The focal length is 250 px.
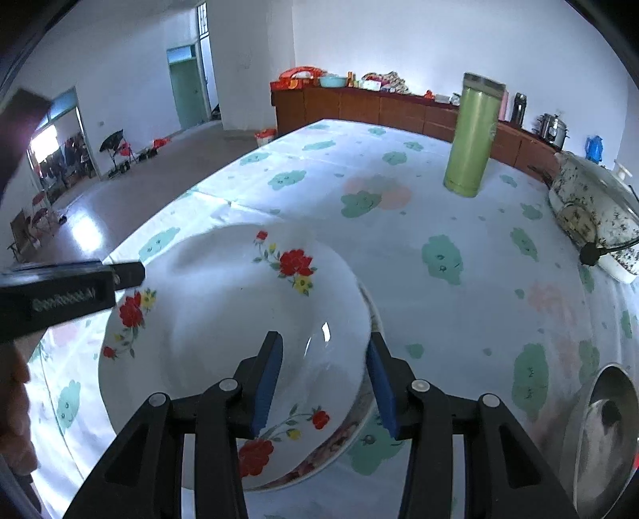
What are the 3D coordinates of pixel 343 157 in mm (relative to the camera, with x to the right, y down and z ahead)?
(38, -209, 398)

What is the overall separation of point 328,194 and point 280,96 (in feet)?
8.370

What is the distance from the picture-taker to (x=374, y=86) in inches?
67.91

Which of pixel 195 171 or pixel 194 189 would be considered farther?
pixel 195 171

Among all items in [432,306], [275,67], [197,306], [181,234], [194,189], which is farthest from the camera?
[275,67]

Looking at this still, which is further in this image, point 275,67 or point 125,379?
point 275,67

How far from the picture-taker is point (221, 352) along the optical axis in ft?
0.504

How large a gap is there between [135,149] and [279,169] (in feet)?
17.810

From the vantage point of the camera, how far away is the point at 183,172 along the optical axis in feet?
8.197

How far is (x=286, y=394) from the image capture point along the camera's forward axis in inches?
5.00

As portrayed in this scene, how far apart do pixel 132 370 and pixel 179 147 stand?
4.623 m

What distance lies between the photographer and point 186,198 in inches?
13.00

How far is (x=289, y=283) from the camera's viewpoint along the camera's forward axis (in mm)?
163

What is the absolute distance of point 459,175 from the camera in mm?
302

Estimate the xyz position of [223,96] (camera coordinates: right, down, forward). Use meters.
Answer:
(-1.553, -2.800, 2.853)

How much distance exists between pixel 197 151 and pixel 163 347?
3838 mm

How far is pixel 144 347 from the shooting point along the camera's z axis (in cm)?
13.4

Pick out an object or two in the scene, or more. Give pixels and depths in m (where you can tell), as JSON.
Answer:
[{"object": "green tumbler", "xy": [473, 136], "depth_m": 0.249}, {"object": "speckled lidded pot", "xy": [595, 208]}, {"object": "steel bowl", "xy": [607, 431]}]
